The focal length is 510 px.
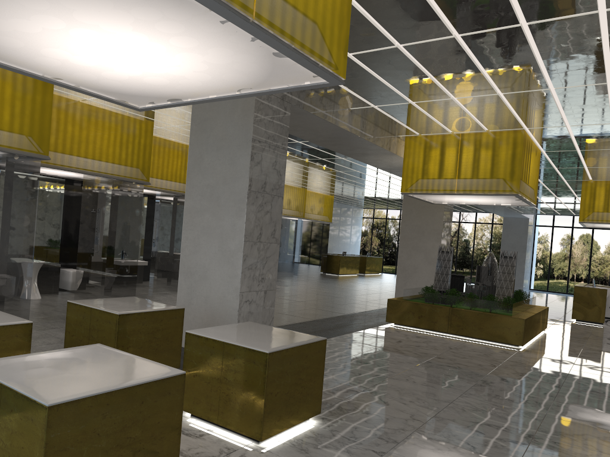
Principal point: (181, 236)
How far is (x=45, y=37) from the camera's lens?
15.3ft

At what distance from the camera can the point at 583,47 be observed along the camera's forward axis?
318 inches

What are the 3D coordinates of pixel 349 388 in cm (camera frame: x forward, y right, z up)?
(871, 287, -262)

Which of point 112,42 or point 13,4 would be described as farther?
point 112,42

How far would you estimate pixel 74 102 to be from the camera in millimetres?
14119

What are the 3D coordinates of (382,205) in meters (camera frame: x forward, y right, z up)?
(43.24, 17.08, 2.61)

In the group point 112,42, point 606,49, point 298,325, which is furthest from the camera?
point 298,325

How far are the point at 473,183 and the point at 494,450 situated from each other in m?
9.87

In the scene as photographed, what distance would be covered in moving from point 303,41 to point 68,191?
1415 cm

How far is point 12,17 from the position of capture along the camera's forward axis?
168 inches

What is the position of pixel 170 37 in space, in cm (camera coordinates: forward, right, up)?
(441, -9, 173)

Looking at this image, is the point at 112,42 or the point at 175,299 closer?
the point at 112,42

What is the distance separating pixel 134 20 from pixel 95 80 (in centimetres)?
194

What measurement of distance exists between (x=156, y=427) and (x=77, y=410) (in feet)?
3.17

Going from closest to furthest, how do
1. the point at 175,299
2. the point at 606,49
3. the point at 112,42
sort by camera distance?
the point at 112,42
the point at 606,49
the point at 175,299

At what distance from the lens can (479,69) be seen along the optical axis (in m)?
9.44

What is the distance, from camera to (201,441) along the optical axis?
6.02 meters

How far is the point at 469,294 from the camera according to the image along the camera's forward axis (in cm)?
1515

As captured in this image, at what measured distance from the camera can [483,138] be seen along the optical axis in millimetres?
14206

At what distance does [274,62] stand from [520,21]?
5.09m

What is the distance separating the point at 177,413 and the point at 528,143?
1418 centimetres

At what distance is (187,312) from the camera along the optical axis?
10763 mm

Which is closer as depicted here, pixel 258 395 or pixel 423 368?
pixel 258 395
